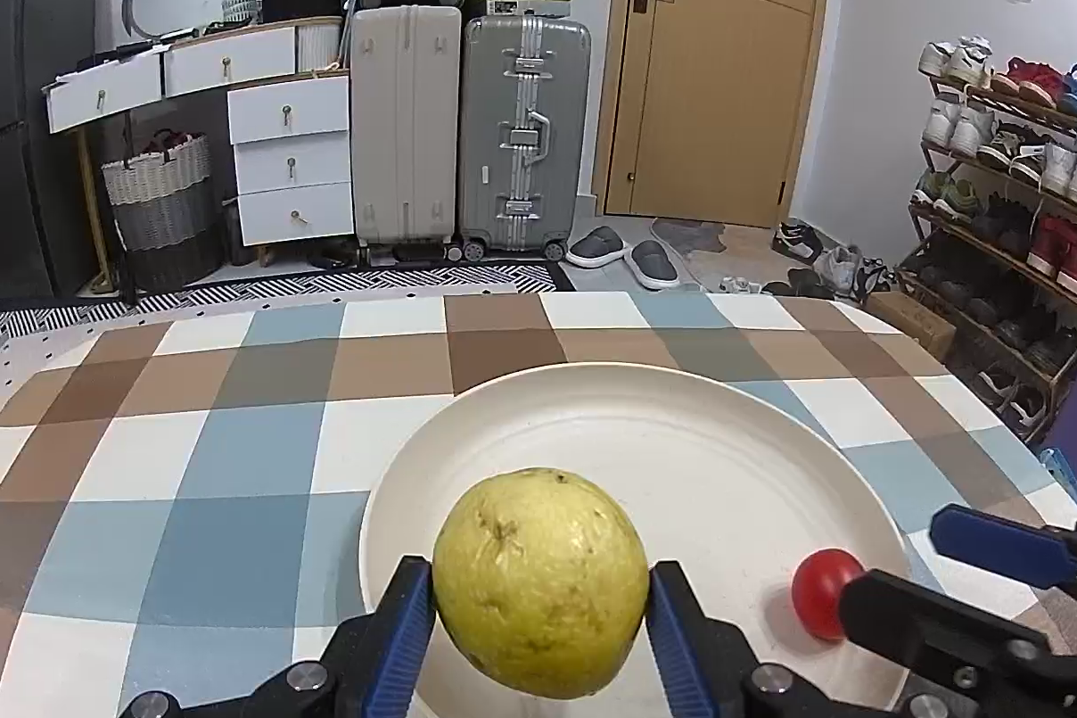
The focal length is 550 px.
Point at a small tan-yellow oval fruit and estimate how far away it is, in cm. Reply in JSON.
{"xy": [537, 564], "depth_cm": 10.0}
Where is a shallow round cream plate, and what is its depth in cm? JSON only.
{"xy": [730, 487], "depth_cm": 25.8}
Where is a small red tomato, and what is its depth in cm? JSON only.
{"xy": [824, 572], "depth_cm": 18.4}
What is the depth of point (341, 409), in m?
0.29
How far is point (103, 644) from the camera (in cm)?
15.9
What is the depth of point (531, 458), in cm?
26.0
